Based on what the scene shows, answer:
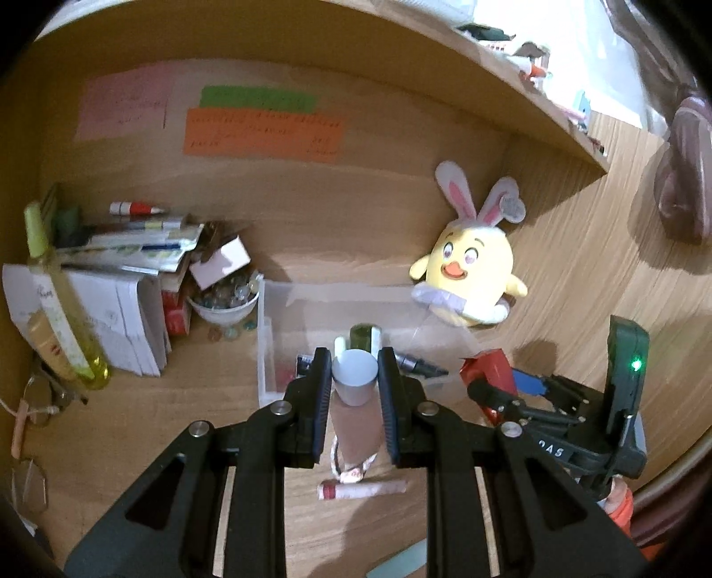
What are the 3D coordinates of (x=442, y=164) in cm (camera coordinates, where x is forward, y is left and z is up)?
(39.5, -14.2, 19.9)

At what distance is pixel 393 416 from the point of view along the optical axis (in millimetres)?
77

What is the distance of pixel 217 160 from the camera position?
0.289m

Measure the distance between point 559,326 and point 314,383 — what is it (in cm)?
43.5

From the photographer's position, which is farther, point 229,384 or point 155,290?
point 229,384

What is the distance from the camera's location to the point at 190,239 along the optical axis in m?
0.244

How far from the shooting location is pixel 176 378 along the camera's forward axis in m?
0.257

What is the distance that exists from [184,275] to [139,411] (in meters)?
0.175

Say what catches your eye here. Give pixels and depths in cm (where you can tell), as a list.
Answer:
- white cap [355,383]: 10.8 cm
- clear plastic bin [267,356]
- small rolled tube [363,489]: 20.0 cm
- shelf [512,89]: 14.5 cm
- yellow-green bottle [62,311]

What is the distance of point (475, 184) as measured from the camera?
1.478 ft

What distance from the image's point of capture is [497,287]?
1.281ft

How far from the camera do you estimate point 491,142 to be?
1.330ft

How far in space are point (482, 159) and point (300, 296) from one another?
396 mm

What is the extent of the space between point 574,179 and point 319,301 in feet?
1.438

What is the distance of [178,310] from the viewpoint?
274 millimetres

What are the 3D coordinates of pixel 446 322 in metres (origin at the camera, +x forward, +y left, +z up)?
(0.381, -0.133, -0.050)

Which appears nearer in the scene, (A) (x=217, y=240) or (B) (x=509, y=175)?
(A) (x=217, y=240)
